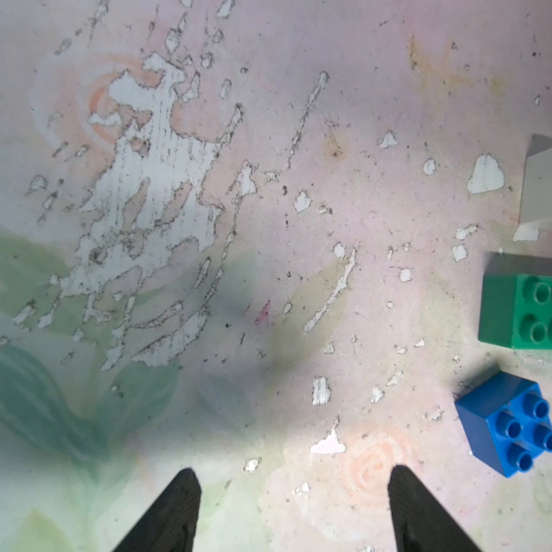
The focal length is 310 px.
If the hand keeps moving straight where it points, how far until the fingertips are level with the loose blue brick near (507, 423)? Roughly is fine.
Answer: 0.03 m
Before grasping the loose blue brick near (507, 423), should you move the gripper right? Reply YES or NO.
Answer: YES
